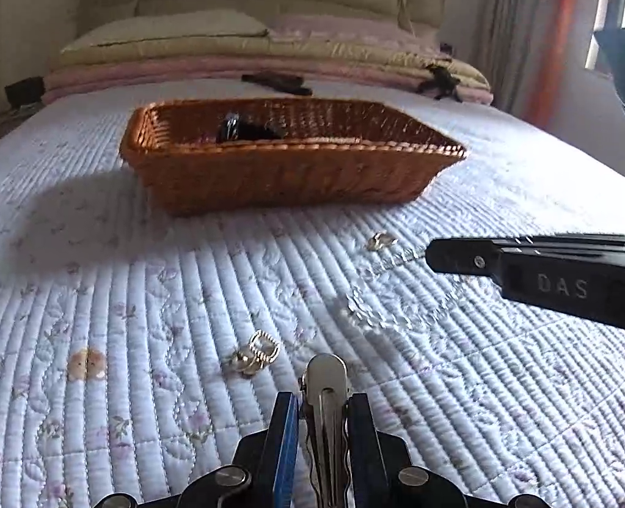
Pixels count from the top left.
Camera distance of pixel (493,145)?
Around 26.7 in
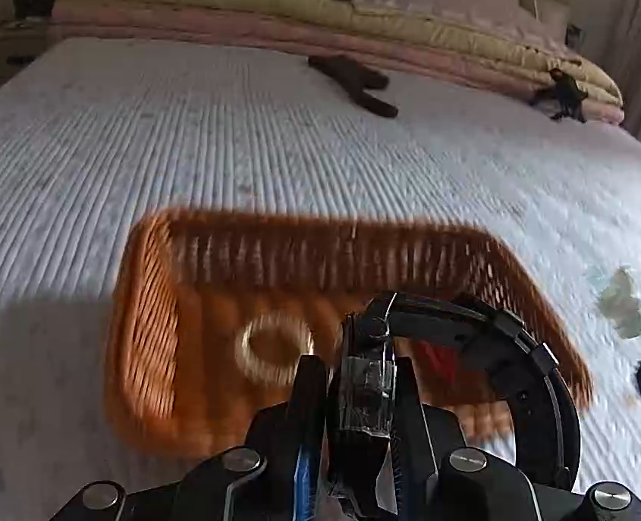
Camera distance of pixel (609,375)?
Around 14.0 in
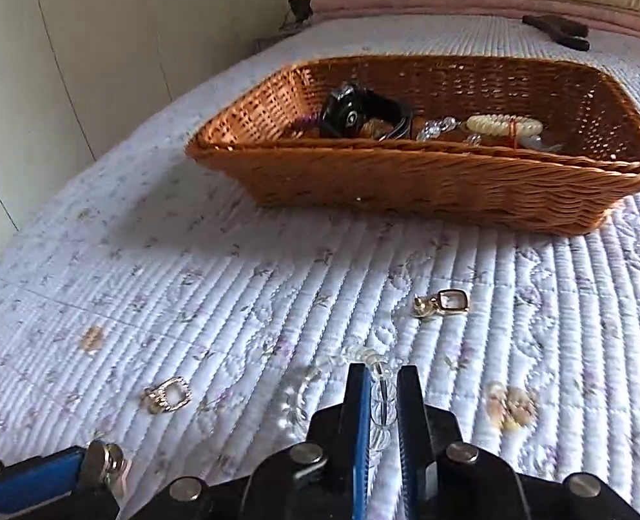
Camera distance of pixel (470,405)?
Around 5.5 in
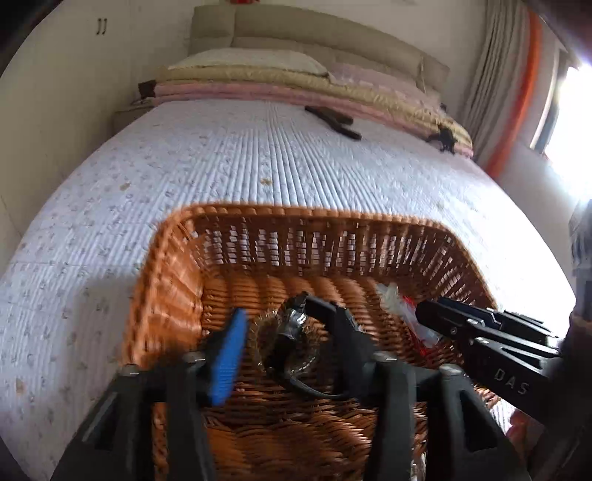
Camera distance of pixel (397,197)?
Around 14.5 in
